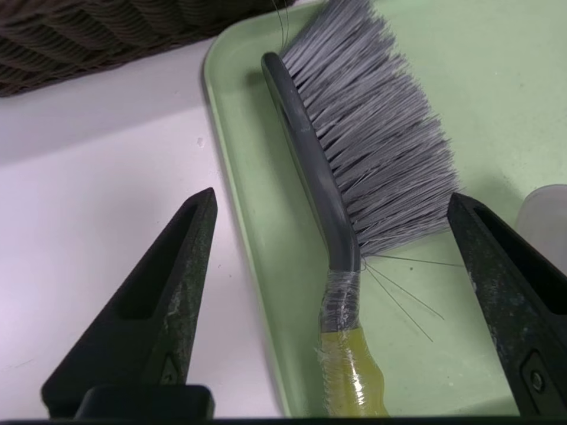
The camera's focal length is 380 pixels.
Depth reading at point x=176, y=38?
Answer:
249 millimetres.
What distance separates point x=176, y=38 from point x=501, y=195?
Answer:
226 millimetres.
how far away is point x=185, y=47 from the camera in this shot
Answer:
264 millimetres.
From the camera, how far is point x=407, y=130?
Answer:
205 millimetres.
Are the camera and point x=59, y=207 less than 100 millimetres apart? Return a boolean.
Answer:
False
How far away from the viewer does point x=271, y=118 sit?
Answer:
245 millimetres.
Give me the depth of point x=51, y=232.
Answer:
245 millimetres.
Find the distance between point x=501, y=195 and the camera.
Answer:
219 millimetres.
